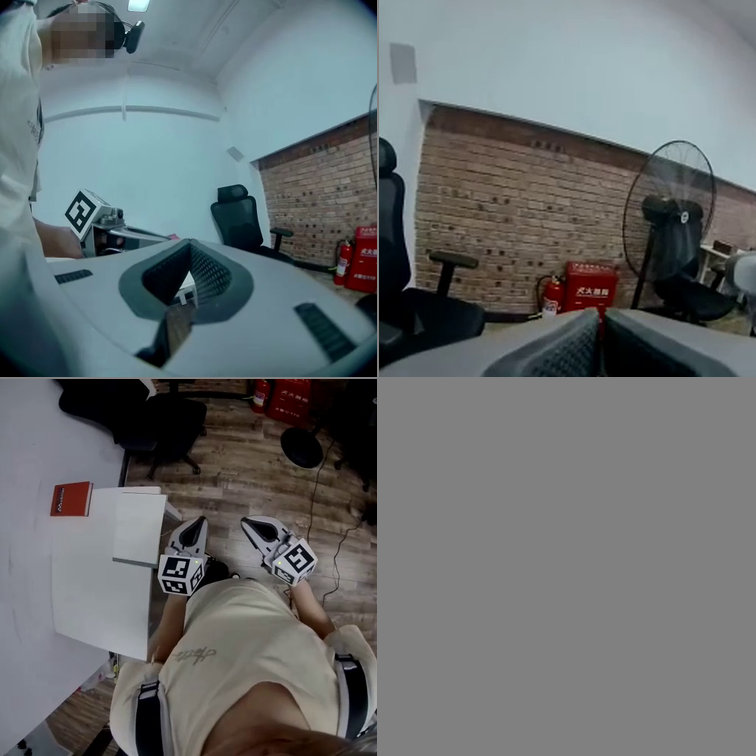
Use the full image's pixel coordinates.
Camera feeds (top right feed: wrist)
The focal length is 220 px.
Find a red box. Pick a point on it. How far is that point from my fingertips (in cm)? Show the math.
Where the fingertips would meet: pixel (610, 308), depth ≈ 11.0 cm
Red box: pixel (592, 289), depth ≈ 143.3 cm
Forward = object depth − fingertip depth = 143.3 − 11.0 = 132.3 cm
Right of the fingertips ≈ -3.0 cm
Down from the fingertips ≈ 50.5 cm
Total distance = √(forward² + right² + down²) = √(132.3² + (-3.0)² + 50.5²) = 141.6 cm
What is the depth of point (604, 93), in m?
1.354
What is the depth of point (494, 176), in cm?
130.3
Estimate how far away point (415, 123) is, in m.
0.982
